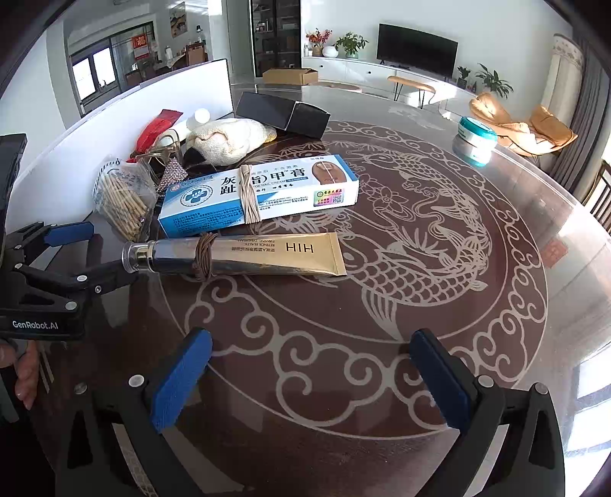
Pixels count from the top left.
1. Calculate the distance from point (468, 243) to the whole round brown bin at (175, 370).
I don't see any whole round brown bin in this image.
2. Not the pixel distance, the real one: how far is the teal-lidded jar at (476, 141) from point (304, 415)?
41.3cm
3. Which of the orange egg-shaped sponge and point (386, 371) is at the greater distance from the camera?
I can't find the orange egg-shaped sponge in this picture.
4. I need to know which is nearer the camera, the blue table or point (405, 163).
I can't answer that: there isn't a blue table in the photo.
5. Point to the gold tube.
(267, 254)
